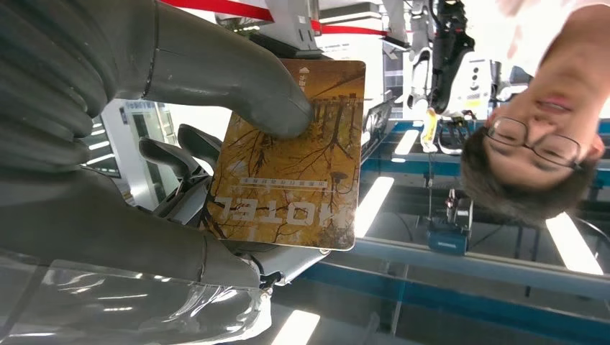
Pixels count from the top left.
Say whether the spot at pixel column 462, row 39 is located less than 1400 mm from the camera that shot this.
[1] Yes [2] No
2
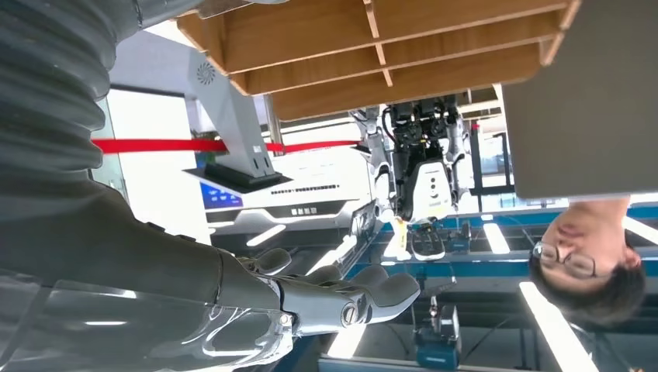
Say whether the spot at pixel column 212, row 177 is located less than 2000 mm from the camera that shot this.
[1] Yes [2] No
1
